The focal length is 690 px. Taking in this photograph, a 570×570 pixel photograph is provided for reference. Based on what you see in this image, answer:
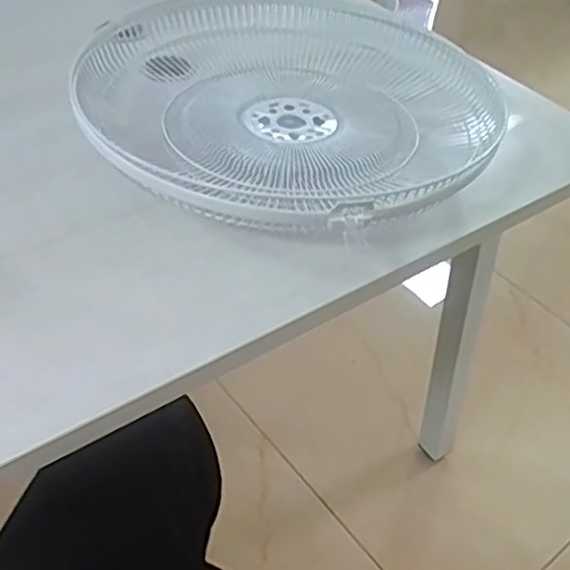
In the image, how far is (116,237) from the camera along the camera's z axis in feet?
2.115

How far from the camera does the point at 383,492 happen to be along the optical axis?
53.36 inches

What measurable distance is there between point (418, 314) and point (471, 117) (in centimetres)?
97.1

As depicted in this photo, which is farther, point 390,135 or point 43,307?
point 390,135

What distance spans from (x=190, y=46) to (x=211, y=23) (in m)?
0.040

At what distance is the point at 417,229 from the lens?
68.7cm

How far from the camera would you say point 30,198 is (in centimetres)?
67.5

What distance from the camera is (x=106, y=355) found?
0.536 metres

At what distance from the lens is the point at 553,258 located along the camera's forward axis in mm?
1859

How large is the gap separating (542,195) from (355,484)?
808 millimetres

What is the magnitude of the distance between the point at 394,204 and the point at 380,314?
110.0 cm

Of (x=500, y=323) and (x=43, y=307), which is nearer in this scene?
(x=43, y=307)

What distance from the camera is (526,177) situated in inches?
30.18

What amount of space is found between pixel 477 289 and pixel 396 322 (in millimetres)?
523

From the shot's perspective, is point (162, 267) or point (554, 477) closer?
point (162, 267)

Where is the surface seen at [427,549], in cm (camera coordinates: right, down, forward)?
(26.3, 48.9, 126.7)

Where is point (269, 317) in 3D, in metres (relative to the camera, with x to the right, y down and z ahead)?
(-0.013, 0.028, 0.586)

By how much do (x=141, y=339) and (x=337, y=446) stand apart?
3.166 ft

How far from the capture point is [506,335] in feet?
6.102

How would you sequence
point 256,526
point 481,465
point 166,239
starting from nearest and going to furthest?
point 166,239 < point 256,526 < point 481,465

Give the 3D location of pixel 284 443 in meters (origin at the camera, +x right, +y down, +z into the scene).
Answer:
(-0.001, 0.332, 1.442)

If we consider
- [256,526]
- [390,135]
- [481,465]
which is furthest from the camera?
[481,465]

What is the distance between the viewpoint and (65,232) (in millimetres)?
643
